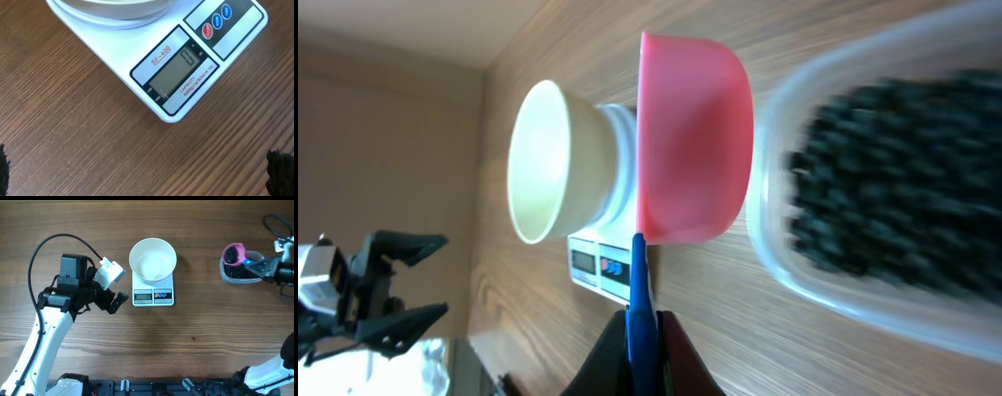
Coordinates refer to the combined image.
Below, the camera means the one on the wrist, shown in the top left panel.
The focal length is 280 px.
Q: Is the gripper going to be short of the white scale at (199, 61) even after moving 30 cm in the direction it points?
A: No.
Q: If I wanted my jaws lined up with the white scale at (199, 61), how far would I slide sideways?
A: 5.2 cm right.
